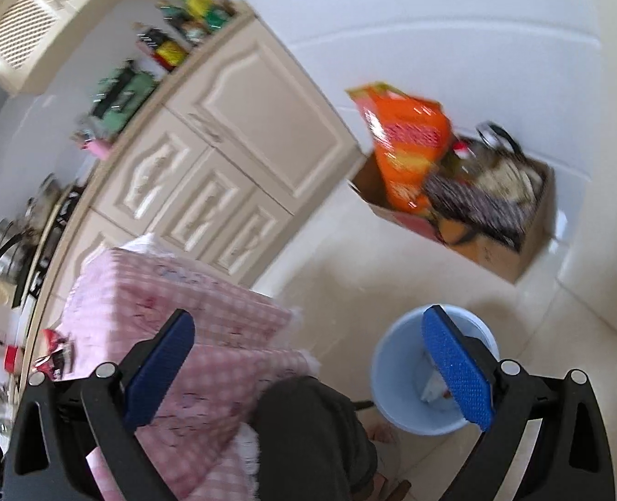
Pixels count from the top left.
Of the point at 378,292 and the point at 451,17, the shallower in depth is the point at 451,17.
The distance from the camera to the point at 315,55 comes out to 72.3 centimetres.
The depth of the point at 457,329 is 9.1 centimetres.
From where the picture was taken, the point at 378,313 is about 85.8 centimetres away.
The estimated depth of the point at 156,20 from the camera is 85.8 centimetres.
